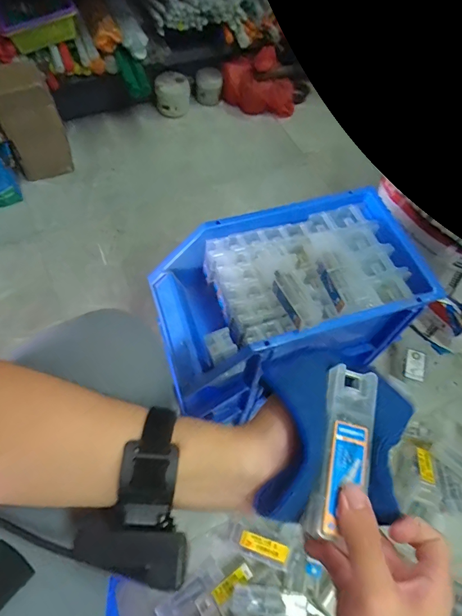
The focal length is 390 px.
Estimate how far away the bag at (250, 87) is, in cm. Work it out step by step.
Edge pixels: (222, 84), (293, 85)
Actual size ≈ 21.2 cm
Size in pixels = √((293 - 222)² + (85 - 84)²) = 71 px
Distance = focal length · actual size / size in pixels = 390 · 21.2 / 71 = 116.5 cm
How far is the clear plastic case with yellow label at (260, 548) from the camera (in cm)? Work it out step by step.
Edge pixels: (227, 525), (291, 551)
Actual size ≈ 11.6 cm
Size in pixels = √((291 - 227)² + (551 - 525)²) = 69 px
Distance = focal length · actual size / size in pixels = 390 · 11.6 / 69 = 65.6 cm
